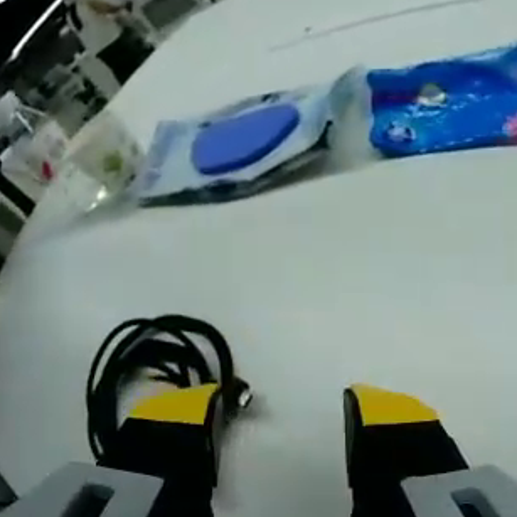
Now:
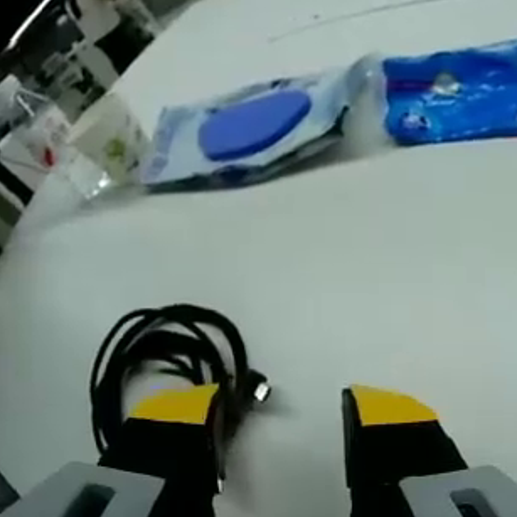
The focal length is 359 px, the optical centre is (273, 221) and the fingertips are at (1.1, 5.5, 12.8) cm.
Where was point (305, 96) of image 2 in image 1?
[294, 110]
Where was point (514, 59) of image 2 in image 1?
[500, 67]
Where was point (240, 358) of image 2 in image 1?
[226, 365]
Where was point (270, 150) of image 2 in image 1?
[258, 164]
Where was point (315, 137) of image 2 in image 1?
[301, 151]
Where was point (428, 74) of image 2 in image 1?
[413, 86]
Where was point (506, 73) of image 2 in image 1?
[492, 81]
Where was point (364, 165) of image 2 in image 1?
[351, 177]
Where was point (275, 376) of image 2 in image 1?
[259, 382]
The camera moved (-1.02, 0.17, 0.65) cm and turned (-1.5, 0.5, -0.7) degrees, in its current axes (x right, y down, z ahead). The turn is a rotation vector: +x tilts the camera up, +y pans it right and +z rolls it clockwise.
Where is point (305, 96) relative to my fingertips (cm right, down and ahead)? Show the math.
Match in image 1: (294, 110)
Lens distortion: small
Without the rotation = (294, 110) rotated by (1.5, -0.5, 0.7) degrees = (292, 100)
Disparity in x = 292 - 305 = -13 px
Pixels from centre = 292 - 273 = 19 px
Depth = (focal length * move right - pixels from centre * move ahead) / disparity = (359 * (-1.02) - 19 * 0.65) / (-13) = (-366.18 - 12.35) / (-13) = -378.53 / (-13) = 29.1 cm
Right of the camera ≈ 2.7 cm
Down from the camera ≈ -10.6 cm
Offset = (right, down, depth) - fingertips = (2.7, -10.6, 29.1) - (1.1, 5.5, 12.8) = (1.6, -16.1, 16.3) cm
Is that point where the fingertips would close? no
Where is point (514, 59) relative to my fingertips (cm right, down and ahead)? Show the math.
Match in image 1: (500, 67)
Lens distortion: too large to triangulate
Depth by eye ≈ 19.4 cm
Right of the camera ≈ 17.2 cm
Down from the camera ≈ -11.6 cm
Offset = (right, down, depth) - fingertips = (17.2, -11.6, 19.4) - (1.1, 5.5, 12.8) = (16.1, -17.1, 6.6) cm
Is that point where the fingertips would close? no
